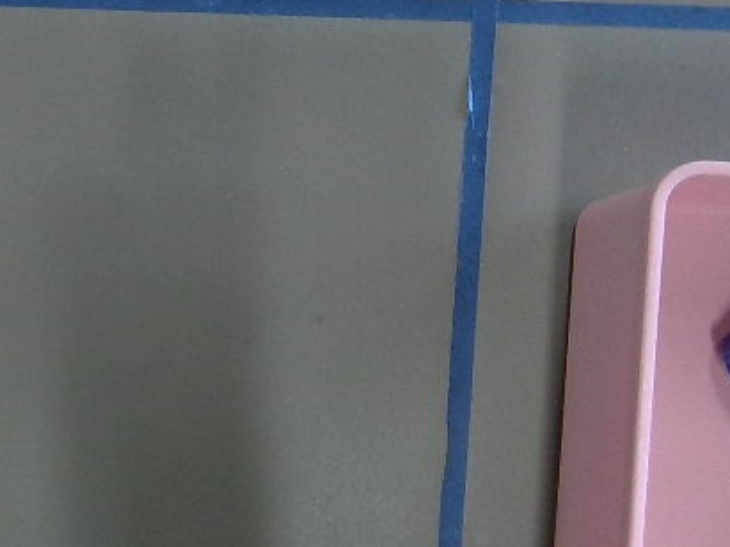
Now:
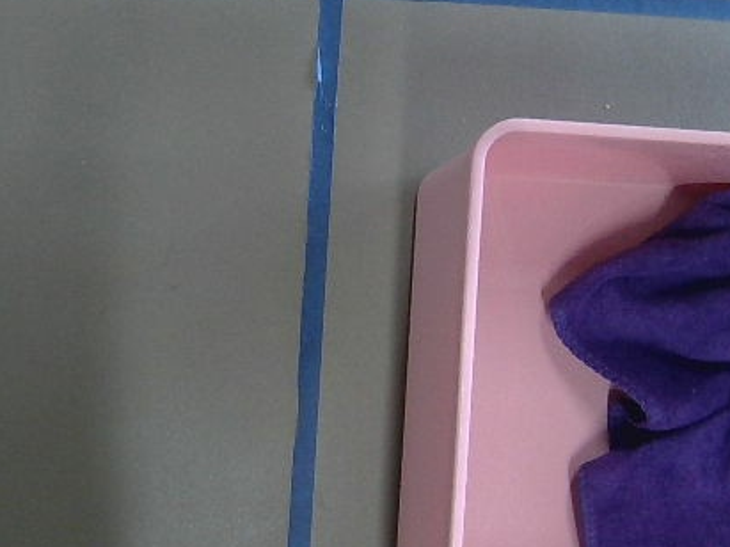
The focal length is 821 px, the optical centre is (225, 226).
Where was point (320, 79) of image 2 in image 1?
[471, 108]
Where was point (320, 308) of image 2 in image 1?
[471, 342]
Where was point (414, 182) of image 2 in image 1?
[572, 213]
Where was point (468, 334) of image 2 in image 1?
[646, 385]
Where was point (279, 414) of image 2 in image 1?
[427, 450]
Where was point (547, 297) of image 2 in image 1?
[719, 337]
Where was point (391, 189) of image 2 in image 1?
[547, 221]
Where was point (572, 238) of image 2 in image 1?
out of view
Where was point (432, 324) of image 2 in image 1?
[598, 367]
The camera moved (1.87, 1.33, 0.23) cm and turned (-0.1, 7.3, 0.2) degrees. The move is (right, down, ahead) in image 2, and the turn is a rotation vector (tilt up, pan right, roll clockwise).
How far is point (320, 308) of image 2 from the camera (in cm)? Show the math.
Same point in image 1: (471, 342)
Lens distortion: small
With the camera's turn undone = (471, 342) rotated by (0.1, -7.3, -0.2) degrees = (361, 337)
Parallax in x = 361 - 320 = 41 px
Pixels from centre = 361 - 225 = 136 px
Depth = (focal length * move right - pixels from centre * move ahead) / parallax = (821 * 1.87 - 136 * 0.23) / 41 = (1535.27 - 31.28) / 41 = 1503.99 / 41 = 36.7 cm
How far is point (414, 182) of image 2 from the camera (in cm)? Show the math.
Same point in image 1: (572, 213)
Lens distortion: small
With the camera's turn undone = (572, 213) rotated by (0.1, -7.3, -0.2) degrees = (454, 211)
Parallax in x = 454 - 414 = 40 px
Pixels from centre = 454 - 225 = 229 px
Depth = (focal length * move right - pixels from centre * move ahead) / parallax = (821 * 1.87 - 229 * 0.23) / 40 = (1535.27 - 52.67) / 40 = 1482.6 / 40 = 37.1 cm
